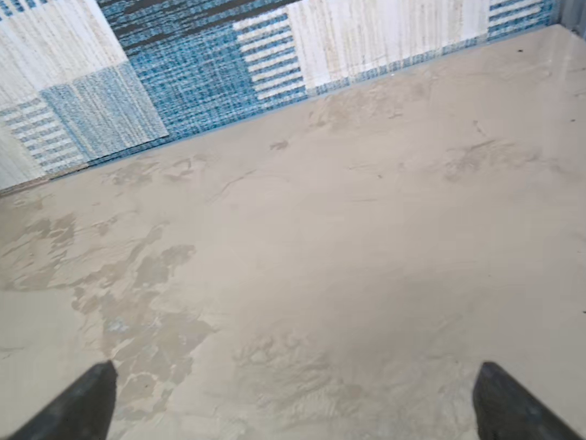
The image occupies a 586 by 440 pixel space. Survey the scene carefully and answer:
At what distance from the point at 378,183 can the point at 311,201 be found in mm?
67

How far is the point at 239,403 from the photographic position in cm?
27.0

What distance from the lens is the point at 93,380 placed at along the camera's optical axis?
0.298 ft

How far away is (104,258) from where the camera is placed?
394 millimetres

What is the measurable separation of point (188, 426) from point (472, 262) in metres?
0.235

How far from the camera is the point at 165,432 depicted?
0.272m

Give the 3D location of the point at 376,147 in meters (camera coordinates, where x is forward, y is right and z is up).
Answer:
(0.389, 0.090, 0.074)

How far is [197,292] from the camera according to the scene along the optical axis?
336mm

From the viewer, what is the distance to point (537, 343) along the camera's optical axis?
24.3cm

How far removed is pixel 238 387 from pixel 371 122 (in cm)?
28.8

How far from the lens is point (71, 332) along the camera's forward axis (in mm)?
347

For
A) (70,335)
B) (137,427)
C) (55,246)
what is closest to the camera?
(137,427)

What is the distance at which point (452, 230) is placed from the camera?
306 mm

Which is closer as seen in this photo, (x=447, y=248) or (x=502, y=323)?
(x=502, y=323)

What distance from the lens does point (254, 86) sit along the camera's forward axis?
0.497 meters

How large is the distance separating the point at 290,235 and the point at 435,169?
15.2 centimetres

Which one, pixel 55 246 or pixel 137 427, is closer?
pixel 137 427

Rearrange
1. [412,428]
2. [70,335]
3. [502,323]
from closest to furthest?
[412,428]
[502,323]
[70,335]

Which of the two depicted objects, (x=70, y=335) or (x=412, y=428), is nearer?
(x=412, y=428)

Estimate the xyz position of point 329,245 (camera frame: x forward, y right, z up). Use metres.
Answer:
(0.329, 0.033, -0.019)

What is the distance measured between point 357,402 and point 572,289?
6.45 inches

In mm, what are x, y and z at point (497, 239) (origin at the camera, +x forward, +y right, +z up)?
(292, 162, -13)

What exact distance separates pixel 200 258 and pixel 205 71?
251mm
